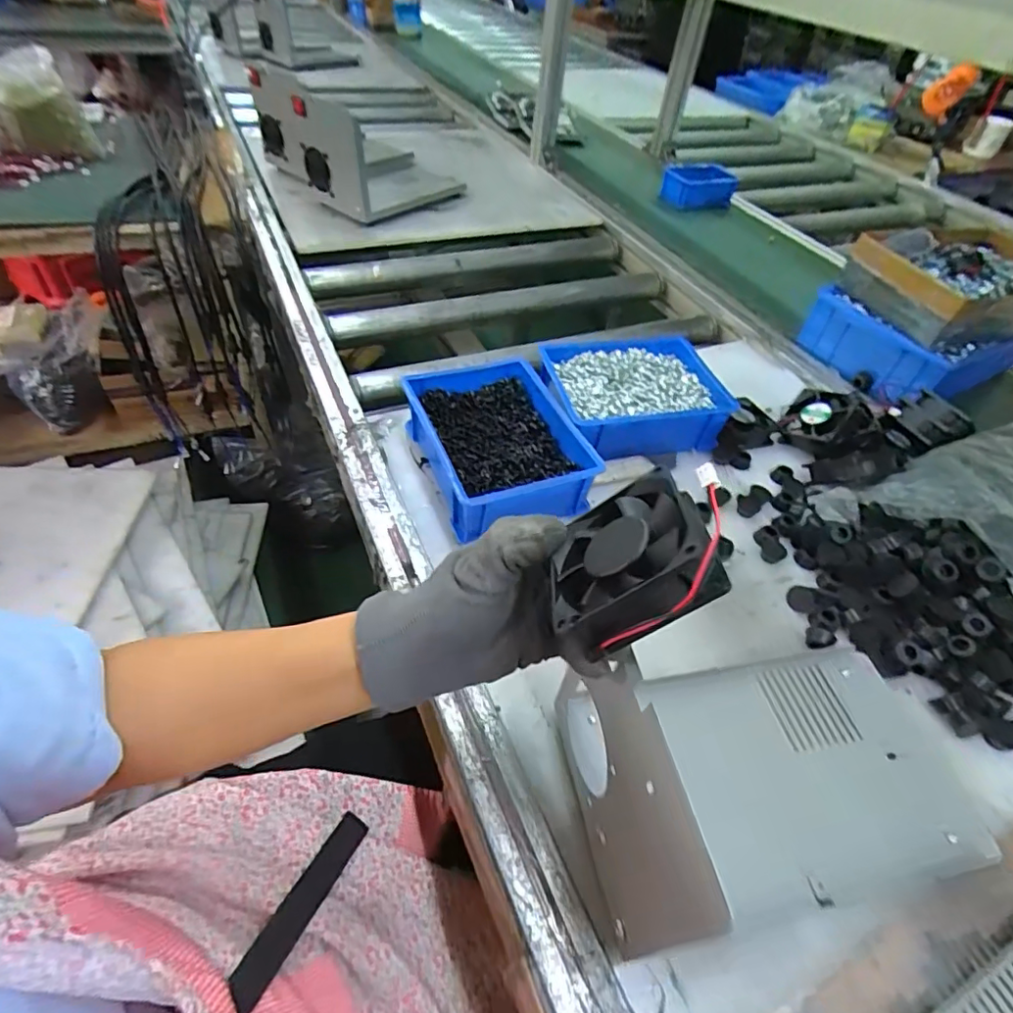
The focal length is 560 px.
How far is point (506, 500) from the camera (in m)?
0.541
